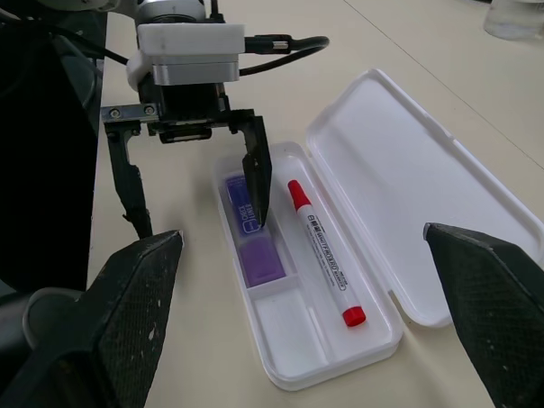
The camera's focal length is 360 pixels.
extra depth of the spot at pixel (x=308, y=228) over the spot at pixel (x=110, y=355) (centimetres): 21.3
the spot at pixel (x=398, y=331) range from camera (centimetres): 22.2
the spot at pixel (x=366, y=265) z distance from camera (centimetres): 25.3
